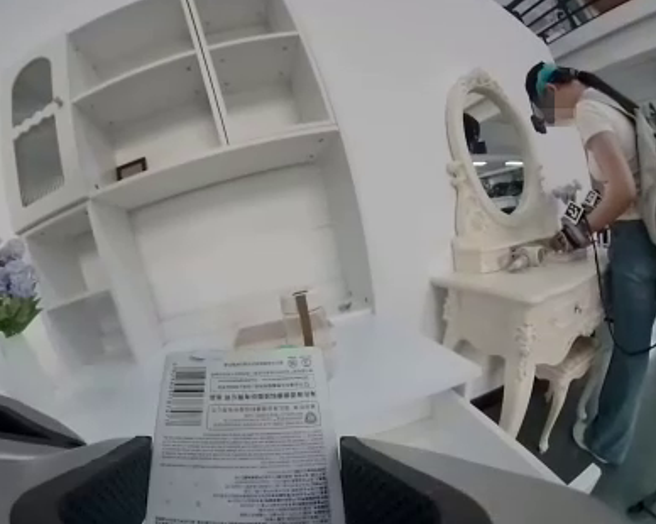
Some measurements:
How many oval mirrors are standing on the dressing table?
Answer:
There is one oval mirror on the dressing table.
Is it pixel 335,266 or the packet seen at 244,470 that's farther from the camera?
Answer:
Comparing how far pixel 335,266 and the packet seen at 244,470 are from the camera, the farther is pixel 335,266.
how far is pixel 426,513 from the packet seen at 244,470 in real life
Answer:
A string stretched from the packet seen at 244,470 to pixel 426,513 would measure 5.6 cm.
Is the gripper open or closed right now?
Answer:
The gripper is partly open, with its jaws on either side of a printed package.
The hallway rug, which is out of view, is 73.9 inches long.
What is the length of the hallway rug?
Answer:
73.9 inches
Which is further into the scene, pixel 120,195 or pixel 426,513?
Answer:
Between pixel 120,195 and pixel 426,513, the one lying at greater depth is pixel 120,195.
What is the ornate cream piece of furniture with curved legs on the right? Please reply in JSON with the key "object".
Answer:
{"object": "dressing table"}
